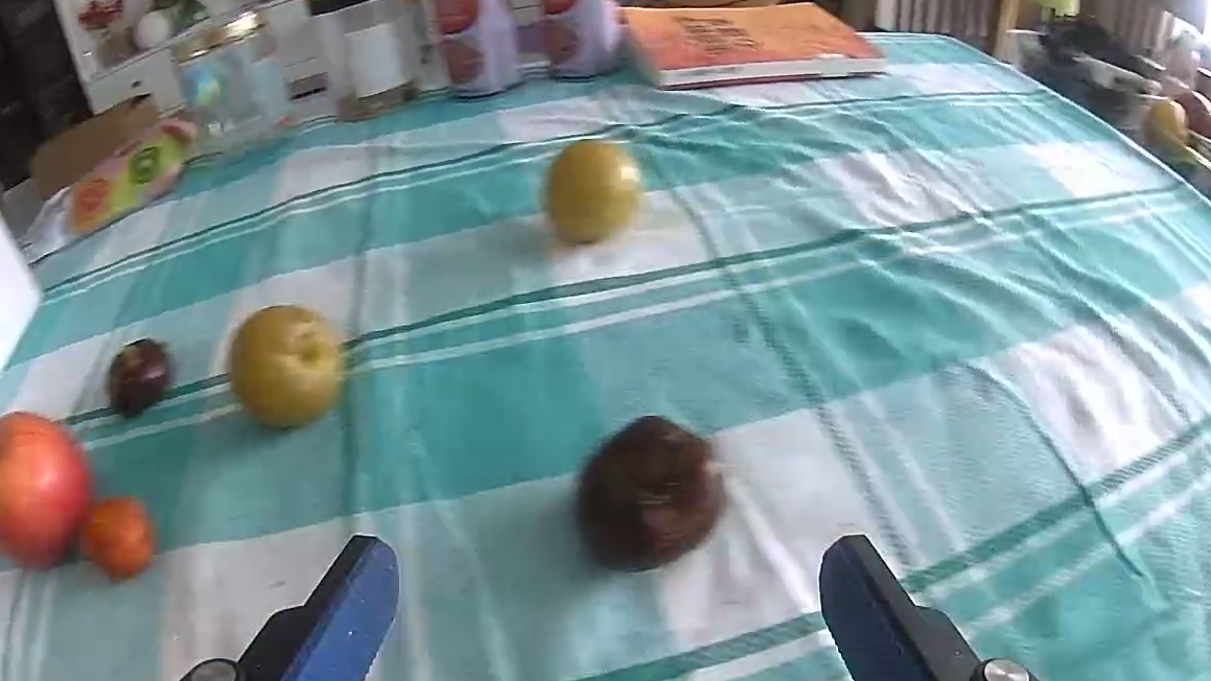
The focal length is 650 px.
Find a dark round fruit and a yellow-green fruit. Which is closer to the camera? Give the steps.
Dark round fruit: at (139, 373), depth ≈ 25.0 cm
Yellow-green fruit: at (592, 193), depth ≈ 29.2 cm
Depths: 25.0 < 29.2
Closer to the camera: dark round fruit
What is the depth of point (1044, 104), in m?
0.440
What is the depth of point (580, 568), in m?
0.190
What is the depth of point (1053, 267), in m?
0.277
